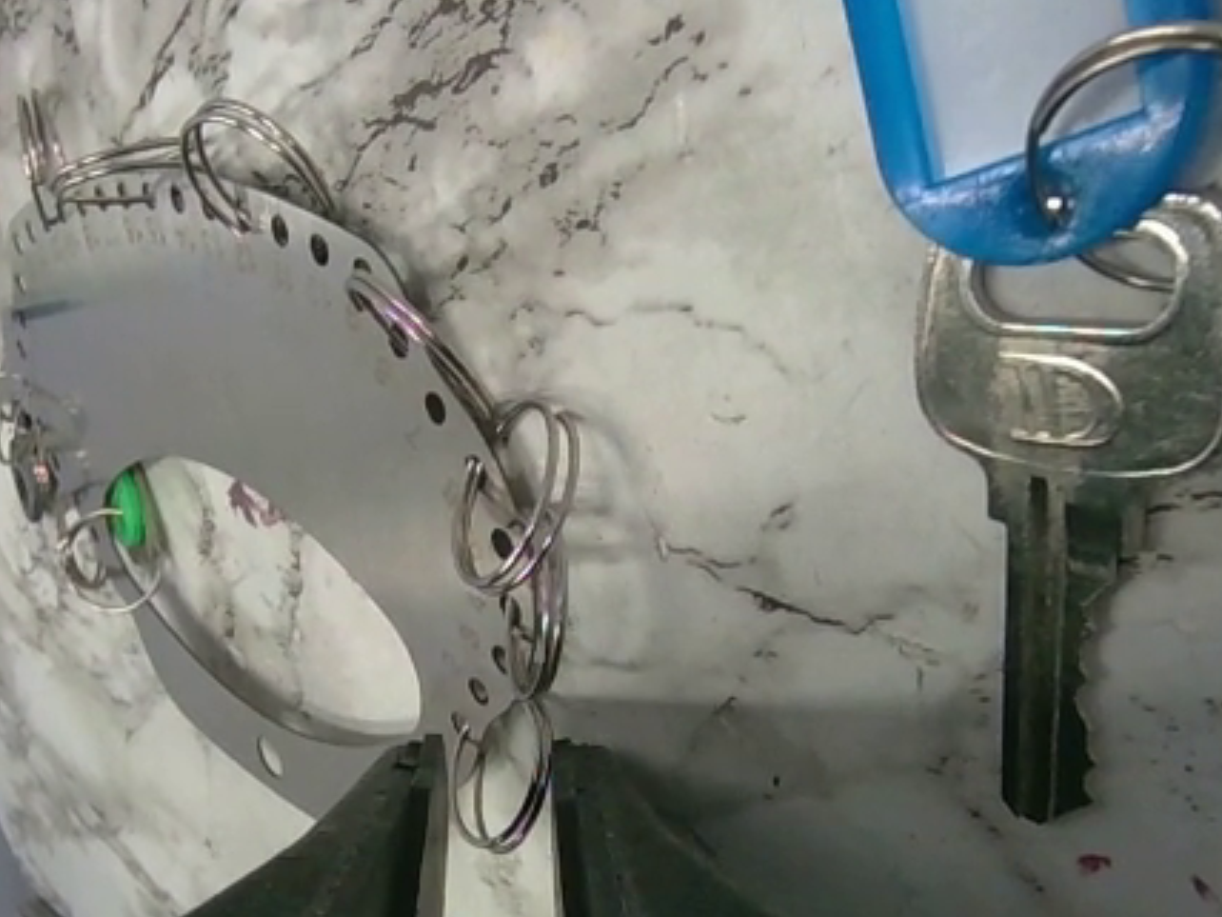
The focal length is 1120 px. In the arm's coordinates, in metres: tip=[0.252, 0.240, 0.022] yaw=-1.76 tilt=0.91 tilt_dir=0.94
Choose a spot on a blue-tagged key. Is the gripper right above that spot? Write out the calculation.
Blue-tagged key: pixel (969, 21)
Where the gripper would land: (553, 746)
Gap right in the picture: about 0.049 m
Gap up in the picture: about 0.089 m
Picture right, in the arm's axes = (cos(yaw), sin(yaw)) = (cos(-1.76), sin(-1.76)) = (-0.188, -0.982)
Picture up, in the arm's axes = (-sin(yaw), cos(yaw)) = (0.982, -0.188)
Move = gap right * picture right + gap up * picture up = 0.049 * (-0.188, -0.982) + 0.089 * (0.982, -0.188) = (0.078, -0.065) m
Goal = tip + move = (0.252, 0.240) + (0.078, -0.065) = (0.330, 0.175) m
Distance to move = sqrt(0.078^2 + (-0.065)^2) = 0.102 m
Lined up (within 0.02 m)? 0.102 >= 0.02, so no
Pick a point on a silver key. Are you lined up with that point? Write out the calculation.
Silver key: pixel (1077, 418)
Where the gripper would land: (553, 746)
Gap right in the picture: about 0.061 m
Gap up in the picture: about 0.064 m
Picture right, in the arm's axes = (cos(yaw), sin(yaw)) = (cos(-1.76), sin(-1.76)) = (-0.188, -0.982)
Picture up, in the arm's axes = (-sin(yaw), cos(yaw)) = (0.982, -0.188)
Move = gap right * picture right + gap up * picture up = 0.061 * (-0.188, -0.982) + 0.064 * (0.982, -0.188) = (0.051, -0.072) m
Goal = tip + move = (0.252, 0.240) + (0.051, -0.072) = (0.303, 0.168) m
Distance to move = sqrt(0.051^2 + (-0.072)^2) = 0.088 m
Lined up (within 0.02 m)? 0.088 >= 0.02, so no
